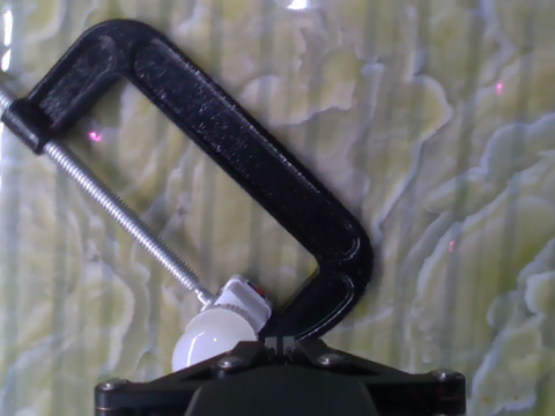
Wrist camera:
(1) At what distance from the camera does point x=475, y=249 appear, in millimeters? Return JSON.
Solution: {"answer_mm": 404}
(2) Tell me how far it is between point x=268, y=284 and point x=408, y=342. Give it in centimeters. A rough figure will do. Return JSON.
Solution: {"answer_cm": 12}
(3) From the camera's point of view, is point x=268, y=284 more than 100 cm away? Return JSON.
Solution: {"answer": false}
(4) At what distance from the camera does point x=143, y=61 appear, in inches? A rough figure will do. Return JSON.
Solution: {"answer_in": 15}
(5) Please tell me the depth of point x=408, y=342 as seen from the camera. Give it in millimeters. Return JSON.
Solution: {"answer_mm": 415}
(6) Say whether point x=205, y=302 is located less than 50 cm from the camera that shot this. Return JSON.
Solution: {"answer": true}
